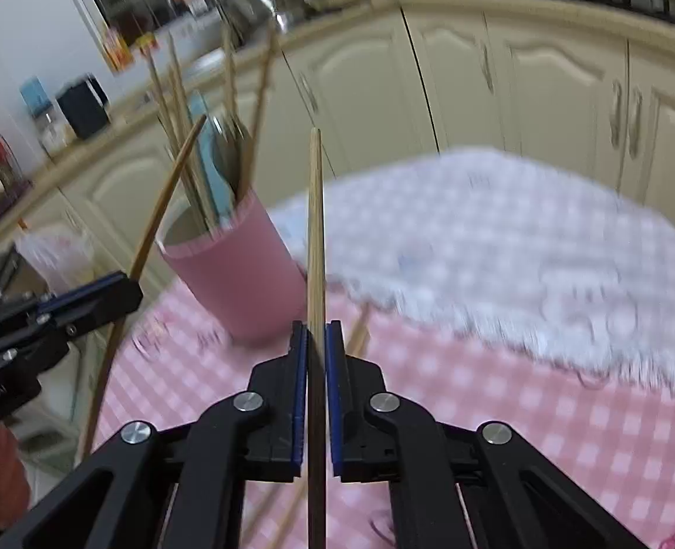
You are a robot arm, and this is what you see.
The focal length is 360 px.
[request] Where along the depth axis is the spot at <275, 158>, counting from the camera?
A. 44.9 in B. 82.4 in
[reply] A.
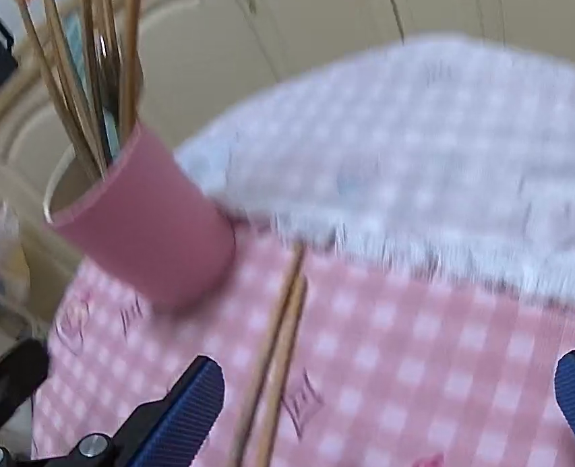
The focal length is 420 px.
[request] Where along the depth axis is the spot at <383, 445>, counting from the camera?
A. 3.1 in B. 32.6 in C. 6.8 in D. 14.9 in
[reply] C.
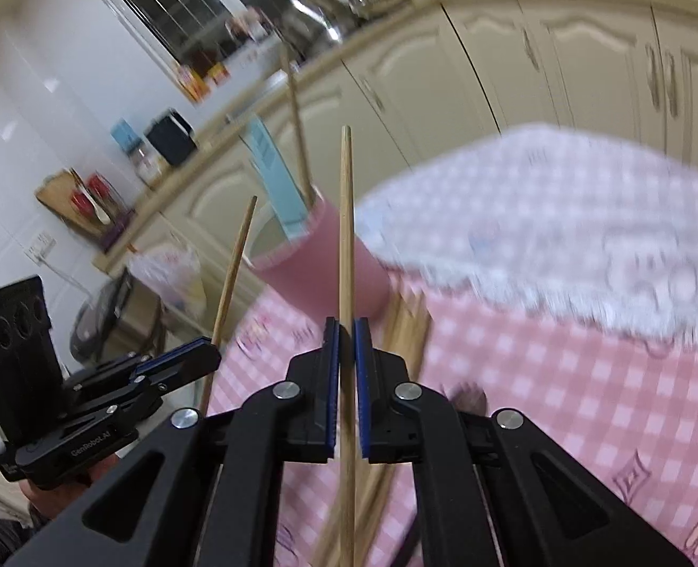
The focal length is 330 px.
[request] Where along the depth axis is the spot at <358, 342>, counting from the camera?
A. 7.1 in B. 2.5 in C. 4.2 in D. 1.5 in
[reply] C.
